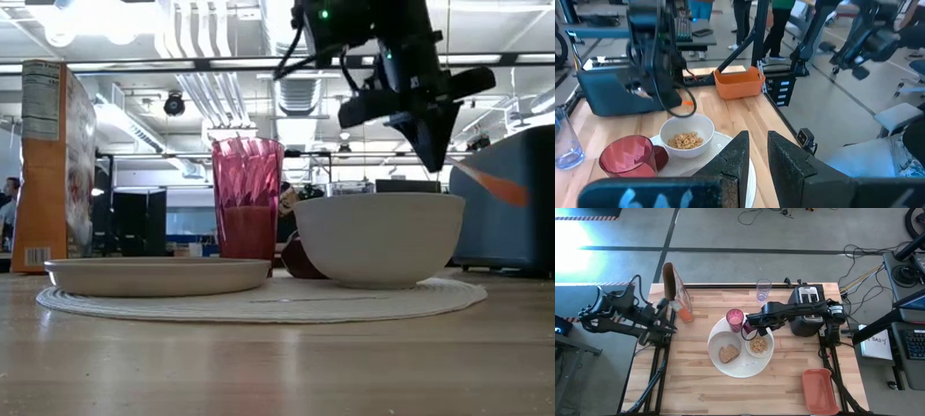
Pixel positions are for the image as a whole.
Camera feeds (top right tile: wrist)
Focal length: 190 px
Operator: Is the small red fruit at pixel (660, 156) sitting left or right of the fingertips? Answer in a sentence.
Robot: Horizontally, the small red fruit at pixel (660, 156) is offset from the gripper to the left.
Operator: In the wrist cam view, is the small red fruit at pixel (660, 156) up or down from where the gripper points, and by how much? Answer in a sentence.
Robot: According to the wrist camera, the small red fruit at pixel (660, 156) sits relative to the claw's center line at 232 millimeters down.
